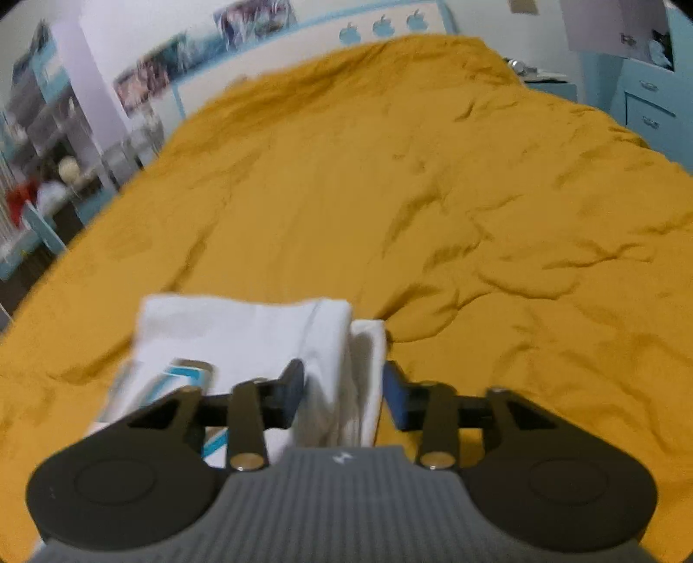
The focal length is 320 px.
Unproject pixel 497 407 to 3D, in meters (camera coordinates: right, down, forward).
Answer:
(0.042, 0.031, 0.079)

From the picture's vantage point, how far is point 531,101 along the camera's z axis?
1.884 ft

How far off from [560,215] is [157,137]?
7.090 feet

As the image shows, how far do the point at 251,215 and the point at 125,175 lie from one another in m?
1.79

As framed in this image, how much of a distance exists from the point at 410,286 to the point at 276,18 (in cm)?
184.1

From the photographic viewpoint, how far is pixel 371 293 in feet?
0.85

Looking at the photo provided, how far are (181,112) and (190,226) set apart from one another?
1643mm

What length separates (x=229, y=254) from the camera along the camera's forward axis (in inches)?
16.01

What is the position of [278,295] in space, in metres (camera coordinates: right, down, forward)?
(-0.063, 0.000, 0.306)

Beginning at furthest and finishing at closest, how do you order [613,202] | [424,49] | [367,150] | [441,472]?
1. [424,49]
2. [367,150]
3. [613,202]
4. [441,472]

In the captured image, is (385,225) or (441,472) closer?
(441,472)

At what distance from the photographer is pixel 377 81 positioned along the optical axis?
109.1 cm

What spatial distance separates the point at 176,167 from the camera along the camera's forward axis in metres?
1.13

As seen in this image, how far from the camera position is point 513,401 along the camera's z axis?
0.08 meters

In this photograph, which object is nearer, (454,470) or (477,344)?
(454,470)

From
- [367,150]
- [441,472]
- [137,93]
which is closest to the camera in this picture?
[441,472]

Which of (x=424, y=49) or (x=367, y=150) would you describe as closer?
(x=367, y=150)

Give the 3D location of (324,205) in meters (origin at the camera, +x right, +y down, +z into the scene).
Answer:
(-0.027, -0.117, 0.419)

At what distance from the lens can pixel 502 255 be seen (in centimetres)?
24.3

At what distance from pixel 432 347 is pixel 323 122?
2.875ft

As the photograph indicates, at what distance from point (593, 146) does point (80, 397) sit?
2.518 feet

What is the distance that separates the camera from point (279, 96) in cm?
119.5

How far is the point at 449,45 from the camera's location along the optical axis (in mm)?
1062
